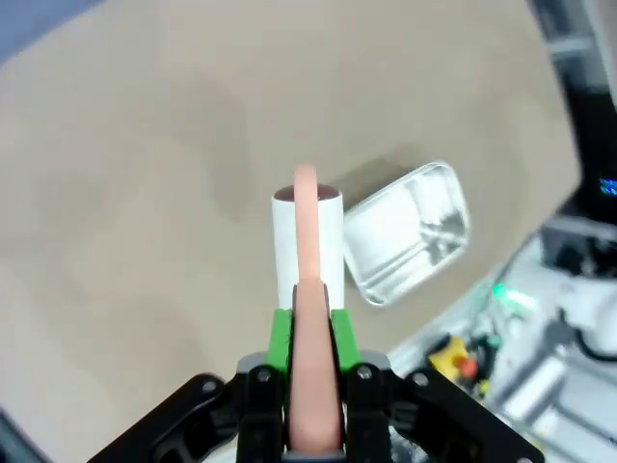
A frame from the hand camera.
[request] depth from camera for the spot at pixel x=425, y=400
Use m.
[reply] About 0.092 m.
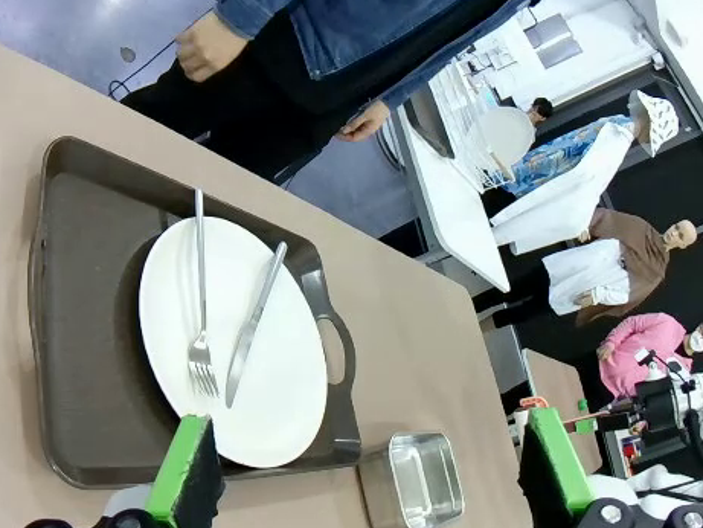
[request] depth from camera for the spot at pixel x=127, y=115
Use m.
[reply] About 0.532 m.
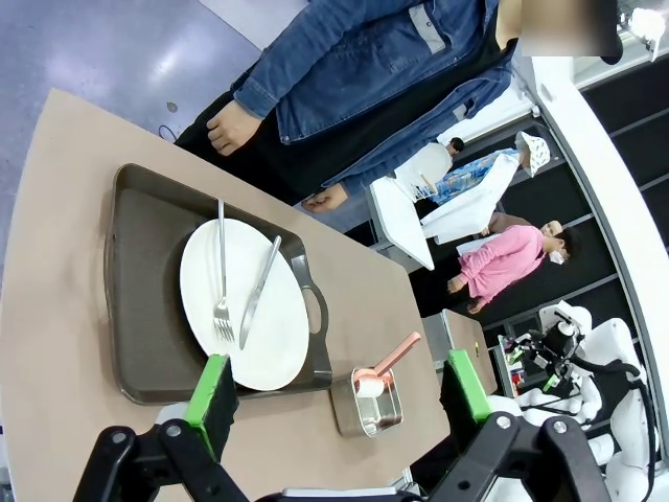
[request] depth from camera for the spot at pixel x=277, y=128
Use m.
[reply] About 0.729 m.
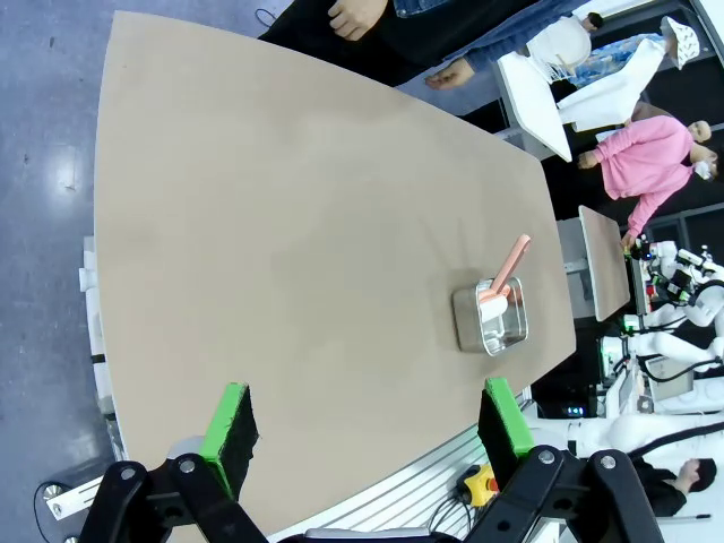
[request] depth from camera for the spot at pixel x=108, y=154
Use m.
[reply] About 0.325 m.
